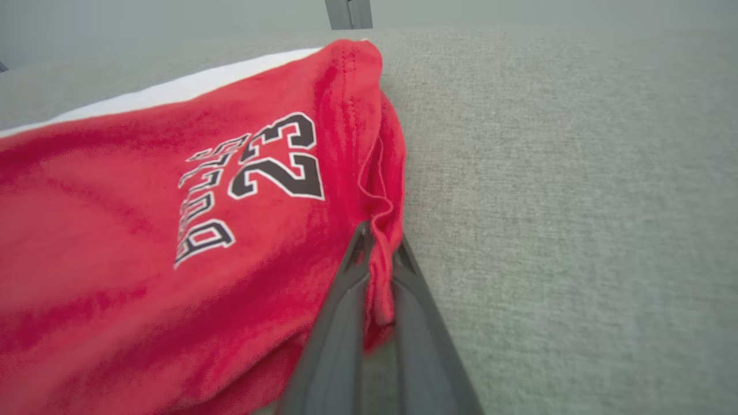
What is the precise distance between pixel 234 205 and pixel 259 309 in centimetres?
3.3

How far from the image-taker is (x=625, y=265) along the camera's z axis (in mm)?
89

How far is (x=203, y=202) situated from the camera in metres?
0.095

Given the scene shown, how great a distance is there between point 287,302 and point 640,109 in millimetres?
174

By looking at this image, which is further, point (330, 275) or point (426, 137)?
point (426, 137)

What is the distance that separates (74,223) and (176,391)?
3.40 inches

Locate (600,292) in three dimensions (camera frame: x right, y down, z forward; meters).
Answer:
(0.070, 0.027, 0.085)

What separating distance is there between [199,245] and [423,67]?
0.152m

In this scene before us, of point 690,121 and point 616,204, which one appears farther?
point 690,121

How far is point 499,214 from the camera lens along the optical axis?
104 mm

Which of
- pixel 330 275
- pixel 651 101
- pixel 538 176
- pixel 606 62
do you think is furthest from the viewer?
pixel 606 62

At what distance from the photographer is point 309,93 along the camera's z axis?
11.7 centimetres

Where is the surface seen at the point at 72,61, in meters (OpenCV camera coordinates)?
(-0.293, -0.141, 0.266)

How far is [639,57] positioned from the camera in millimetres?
156

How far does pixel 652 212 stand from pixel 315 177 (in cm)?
11.9

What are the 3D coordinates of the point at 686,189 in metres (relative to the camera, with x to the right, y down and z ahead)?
(0.119, -0.006, 0.101)

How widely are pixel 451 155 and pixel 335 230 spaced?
61 millimetres

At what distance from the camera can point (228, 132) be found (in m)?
0.126

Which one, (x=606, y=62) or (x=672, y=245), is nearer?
(x=672, y=245)

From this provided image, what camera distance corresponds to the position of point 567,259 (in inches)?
3.61

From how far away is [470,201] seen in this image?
108mm

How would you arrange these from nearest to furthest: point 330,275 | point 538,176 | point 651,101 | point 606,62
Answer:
1. point 330,275
2. point 538,176
3. point 651,101
4. point 606,62

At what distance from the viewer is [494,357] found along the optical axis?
0.259ft
